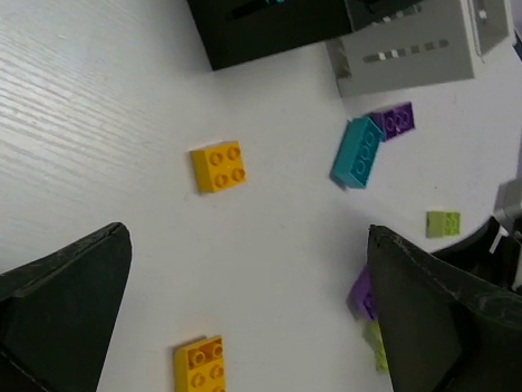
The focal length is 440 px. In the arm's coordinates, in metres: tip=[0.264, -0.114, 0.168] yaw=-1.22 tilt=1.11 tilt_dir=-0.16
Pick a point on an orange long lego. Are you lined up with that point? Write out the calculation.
Orange long lego: pixel (201, 385)
Where the gripper would land if lowered straight down: (73, 215)
Offset right in the image ≈ 0.080 m
Offset up in the image ≈ -0.122 m
Image right, in the arm's axes = (cos(yaw), sin(yaw)) = (cos(-1.22), sin(-1.22)) = (0.344, -0.939)
Image up, in the arm's axes = (-sin(yaw), cos(yaw)) = (0.939, 0.344)
Move = offset right * image right + offset up * image up = 0.080 * (0.344, -0.939) + (-0.122) * (0.939, 0.344) = (-0.087, -0.117) m
New position = tip + move = (0.264, -0.114) + (-0.087, -0.117) = (0.177, -0.231) m
Distance to move = sqrt((-0.087)^2 + (-0.117)^2) = 0.146 m
Lined up (within 0.02 m)? 0.146 >= 0.02, so no
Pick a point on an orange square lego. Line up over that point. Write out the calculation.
Orange square lego: pixel (219, 165)
Where the gripper would land if lowered straight down: (73, 215)
Offset right in the image ≈ 0.095 m
Offset up in the image ≈ 0.032 m
Image right, in the arm's axes = (cos(yaw), sin(yaw)) = (cos(-1.22), sin(-1.22)) = (0.344, -0.939)
Image up, in the arm's axes = (-sin(yaw), cos(yaw)) = (0.939, 0.344)
Move = offset right * image right + offset up * image up = 0.095 * (0.344, -0.939) + 0.032 * (0.939, 0.344) = (0.063, -0.078) m
New position = tip + move = (0.264, -0.114) + (0.063, -0.078) = (0.327, -0.192) m
Distance to move = sqrt(0.063^2 + (-0.078)^2) = 0.100 m
Lined up already (within 0.02 m)? 0.100 >= 0.02, so no
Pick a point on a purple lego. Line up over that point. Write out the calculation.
Purple lego: pixel (396, 120)
Where the gripper would land if lowered straight down: (73, 215)
Offset right in the image ≈ 0.330 m
Offset up in the image ≈ 0.089 m
Image right, in the arm's axes = (cos(yaw), sin(yaw)) = (cos(-1.22), sin(-1.22)) = (0.344, -0.939)
Image up, in the arm's axes = (-sin(yaw), cos(yaw)) = (0.939, 0.344)
Move = offset right * image right + offset up * image up = 0.330 * (0.344, -0.939) + 0.089 * (0.939, 0.344) = (0.197, -0.279) m
New position = tip + move = (0.264, -0.114) + (0.197, -0.279) = (0.461, -0.393) m
Distance to move = sqrt(0.197^2 + (-0.279)^2) = 0.342 m
Lined up already (within 0.02 m)? 0.342 >= 0.02, so no
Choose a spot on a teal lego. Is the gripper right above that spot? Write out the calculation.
Teal lego: pixel (358, 151)
Where the gripper would land if lowered straight down: (73, 215)
Offset right in the image ≈ 0.261 m
Offset up in the image ≈ 0.052 m
Image right, in the arm's axes = (cos(yaw), sin(yaw)) = (cos(-1.22), sin(-1.22)) = (0.344, -0.939)
Image up, in the arm's axes = (-sin(yaw), cos(yaw)) = (0.939, 0.344)
Move = offset right * image right + offset up * image up = 0.261 * (0.344, -0.939) + 0.052 * (0.939, 0.344) = (0.139, -0.227) m
New position = tip + move = (0.264, -0.114) + (0.139, -0.227) = (0.403, -0.341) m
Distance to move = sqrt(0.139^2 + (-0.227)^2) = 0.266 m
Lined up (within 0.02 m)? 0.266 >= 0.02, so no
